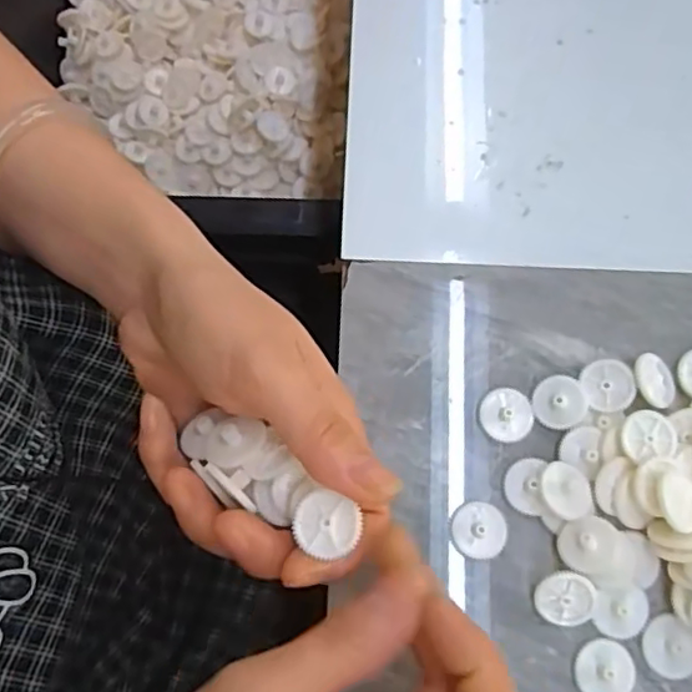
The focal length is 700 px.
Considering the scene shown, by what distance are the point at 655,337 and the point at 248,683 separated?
8.08 inches

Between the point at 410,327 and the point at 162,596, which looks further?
the point at 162,596

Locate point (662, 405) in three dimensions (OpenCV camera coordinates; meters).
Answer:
(0.124, 0.023, 0.269)

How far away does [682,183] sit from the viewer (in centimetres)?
30.5

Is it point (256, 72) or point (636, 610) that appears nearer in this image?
point (636, 610)

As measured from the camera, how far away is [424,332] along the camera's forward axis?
0.288 metres

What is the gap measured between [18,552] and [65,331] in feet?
0.290

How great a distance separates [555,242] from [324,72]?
255mm

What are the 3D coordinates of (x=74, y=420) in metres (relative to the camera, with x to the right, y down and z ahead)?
(-0.122, 0.034, 0.318)

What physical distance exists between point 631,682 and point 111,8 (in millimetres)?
532

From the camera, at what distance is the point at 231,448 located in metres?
0.239

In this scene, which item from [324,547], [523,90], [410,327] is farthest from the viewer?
[523,90]

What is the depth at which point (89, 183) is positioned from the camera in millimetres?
267

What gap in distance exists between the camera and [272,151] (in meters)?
0.481

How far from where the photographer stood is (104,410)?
32.3 cm

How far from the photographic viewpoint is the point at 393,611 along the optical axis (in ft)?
0.661

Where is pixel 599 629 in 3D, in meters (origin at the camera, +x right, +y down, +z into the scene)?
(0.093, 0.104, 0.254)

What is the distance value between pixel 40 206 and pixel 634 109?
0.849 ft

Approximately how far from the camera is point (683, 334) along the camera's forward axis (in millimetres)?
285

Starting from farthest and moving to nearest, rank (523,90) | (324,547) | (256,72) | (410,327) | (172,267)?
(256,72), (523,90), (410,327), (172,267), (324,547)

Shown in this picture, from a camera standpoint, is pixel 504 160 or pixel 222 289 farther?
pixel 504 160

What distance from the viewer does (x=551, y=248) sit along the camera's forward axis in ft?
0.984

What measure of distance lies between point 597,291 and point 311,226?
167 mm
